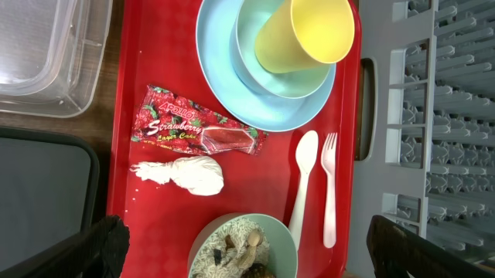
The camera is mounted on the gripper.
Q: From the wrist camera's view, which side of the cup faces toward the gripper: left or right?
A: left
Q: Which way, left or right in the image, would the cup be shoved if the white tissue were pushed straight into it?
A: right
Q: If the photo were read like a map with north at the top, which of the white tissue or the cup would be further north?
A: the cup
